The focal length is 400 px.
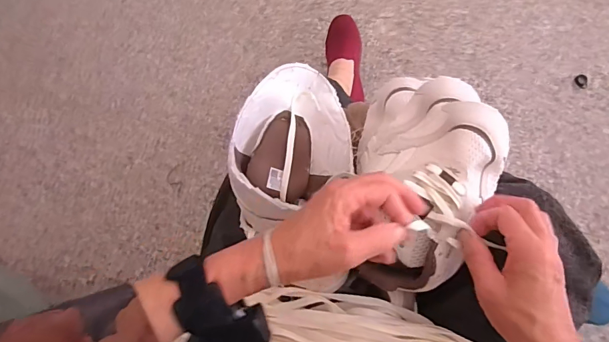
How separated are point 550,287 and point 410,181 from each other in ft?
0.476

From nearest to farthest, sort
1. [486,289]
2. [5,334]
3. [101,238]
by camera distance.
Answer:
[5,334], [486,289], [101,238]

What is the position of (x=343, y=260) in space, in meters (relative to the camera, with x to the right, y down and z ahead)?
(0.028, 0.064, 0.296)

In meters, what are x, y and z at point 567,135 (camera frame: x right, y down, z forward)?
(0.591, -0.080, 0.876)

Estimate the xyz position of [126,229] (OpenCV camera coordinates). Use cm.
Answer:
(-38.8, 12.5, 89.1)

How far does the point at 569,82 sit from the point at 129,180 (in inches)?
41.10

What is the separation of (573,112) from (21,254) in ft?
4.163

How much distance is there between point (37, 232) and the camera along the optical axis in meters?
0.889

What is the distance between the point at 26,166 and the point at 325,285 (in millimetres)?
820

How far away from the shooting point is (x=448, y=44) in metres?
0.945

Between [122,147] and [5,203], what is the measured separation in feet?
0.886

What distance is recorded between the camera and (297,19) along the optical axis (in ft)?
3.278

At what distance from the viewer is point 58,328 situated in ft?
0.898

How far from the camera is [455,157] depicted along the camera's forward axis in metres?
0.387

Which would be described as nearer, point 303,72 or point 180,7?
point 303,72

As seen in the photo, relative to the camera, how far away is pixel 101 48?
38.32 inches

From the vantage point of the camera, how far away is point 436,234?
15.00 inches

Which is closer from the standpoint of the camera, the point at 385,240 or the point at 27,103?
the point at 385,240

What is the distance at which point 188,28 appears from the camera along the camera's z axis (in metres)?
0.994

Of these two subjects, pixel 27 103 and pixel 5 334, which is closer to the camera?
pixel 5 334

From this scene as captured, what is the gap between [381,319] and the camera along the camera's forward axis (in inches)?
16.38

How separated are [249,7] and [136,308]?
0.890 m

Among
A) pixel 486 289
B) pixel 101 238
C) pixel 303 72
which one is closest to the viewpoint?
pixel 486 289
